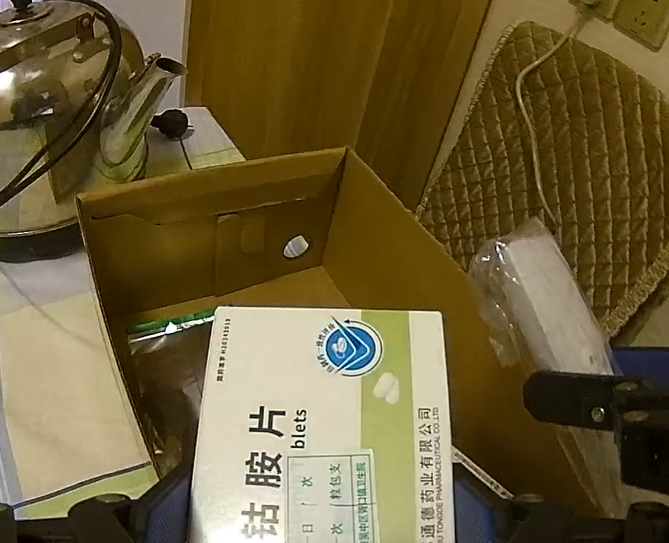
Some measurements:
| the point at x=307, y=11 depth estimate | 67 centimeters |
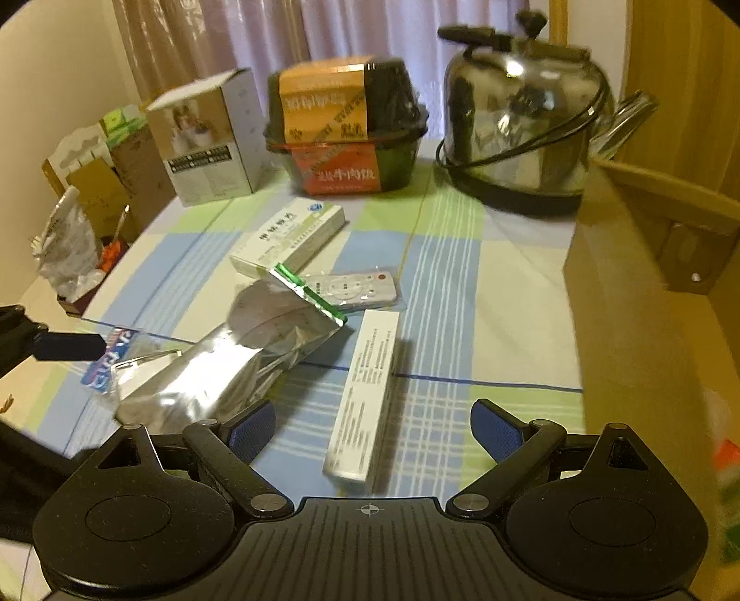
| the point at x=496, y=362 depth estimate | 26 centimeters |
